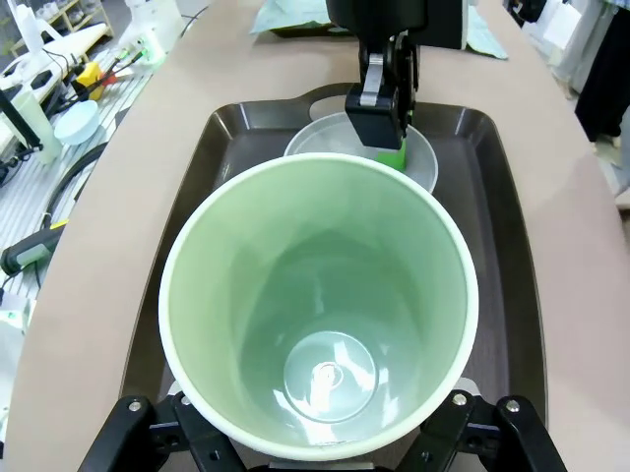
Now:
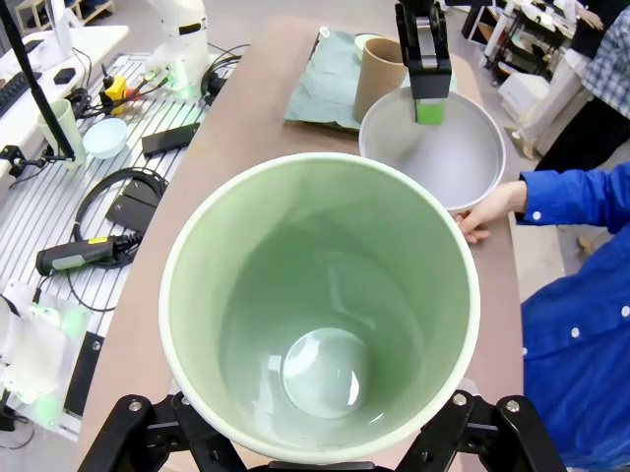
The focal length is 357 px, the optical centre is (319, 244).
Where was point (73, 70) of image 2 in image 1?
[49, 72]
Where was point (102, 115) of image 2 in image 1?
[77, 103]
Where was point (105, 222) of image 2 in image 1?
[75, 207]
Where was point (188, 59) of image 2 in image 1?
[159, 27]
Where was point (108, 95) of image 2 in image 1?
[80, 82]
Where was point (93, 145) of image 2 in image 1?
[61, 130]
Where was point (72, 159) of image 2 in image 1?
[39, 148]
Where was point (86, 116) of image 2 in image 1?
[61, 109]
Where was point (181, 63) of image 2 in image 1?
[152, 32]
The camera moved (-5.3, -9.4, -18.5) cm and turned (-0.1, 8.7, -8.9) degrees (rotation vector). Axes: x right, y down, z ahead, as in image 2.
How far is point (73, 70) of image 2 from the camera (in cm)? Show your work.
Same point in image 1: (49, 72)
Lens distortion: too large to triangulate
Estimated depth ≈ 76.5 cm
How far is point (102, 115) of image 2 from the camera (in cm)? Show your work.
Same point in image 1: (77, 103)
Lens distortion: too large to triangulate
Estimated depth ≈ 77.9 cm
